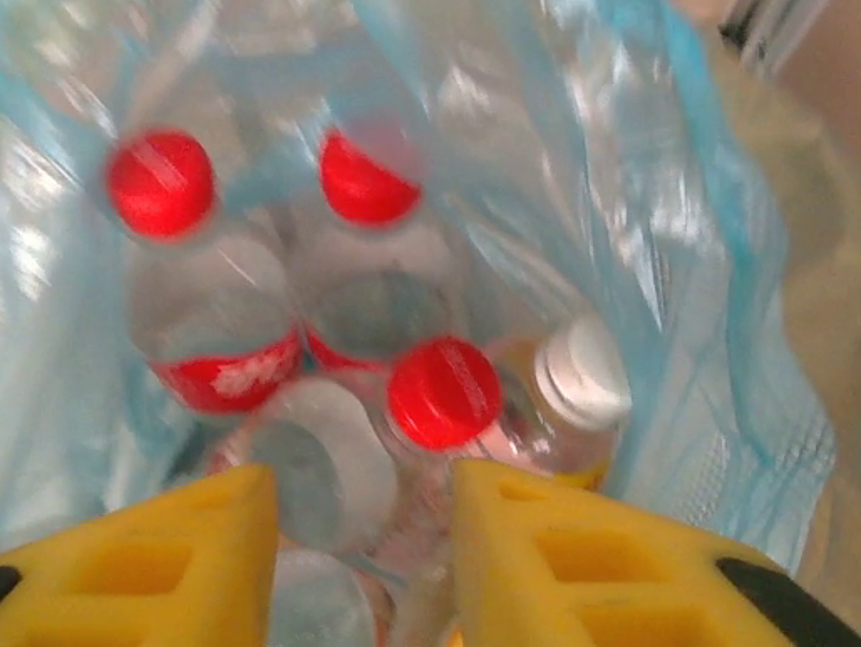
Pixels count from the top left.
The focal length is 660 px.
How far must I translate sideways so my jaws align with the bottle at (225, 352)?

Best guess: 46 mm left.

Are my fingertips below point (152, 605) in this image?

Nope.

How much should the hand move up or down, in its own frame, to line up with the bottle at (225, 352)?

Shift 66 mm down.

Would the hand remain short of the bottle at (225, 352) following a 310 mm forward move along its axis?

nope

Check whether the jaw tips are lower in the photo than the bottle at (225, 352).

Yep.

